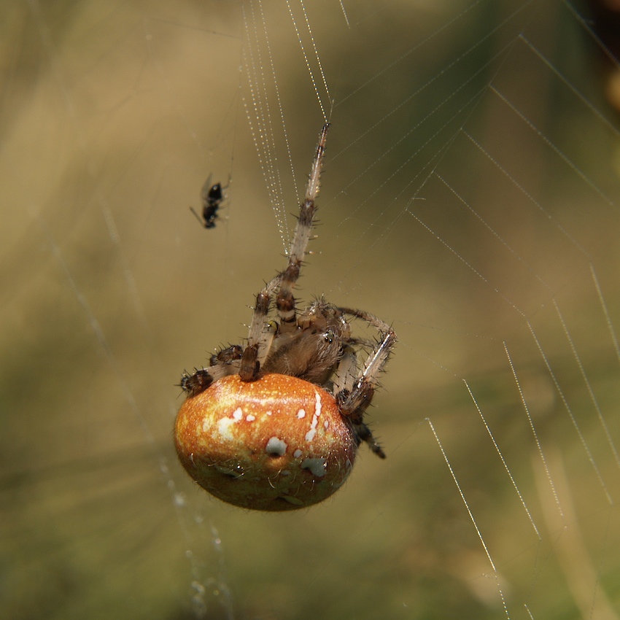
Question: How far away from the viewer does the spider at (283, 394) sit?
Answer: 5.8 cm.

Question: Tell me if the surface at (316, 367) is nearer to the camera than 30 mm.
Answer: No.

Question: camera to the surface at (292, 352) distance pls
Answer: 6.5 cm.

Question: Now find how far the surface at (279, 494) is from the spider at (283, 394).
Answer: 0.7 cm.

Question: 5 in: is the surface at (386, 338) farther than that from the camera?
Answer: No.

